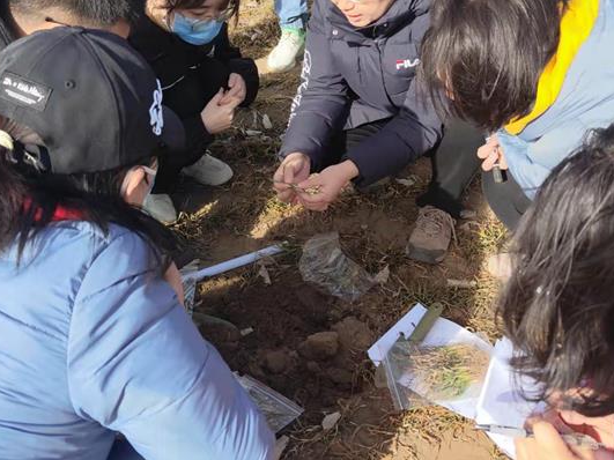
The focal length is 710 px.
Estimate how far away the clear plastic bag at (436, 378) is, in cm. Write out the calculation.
Opposite edges: (382, 363), (487, 367)
Real span ≈ 35.2 cm
Apparent span = √((487 - 382)² + (367 - 363)²) = 105 px
Depth = focal length × real span / apparent span = 710 × 35.2 / 105 = 238.0 cm
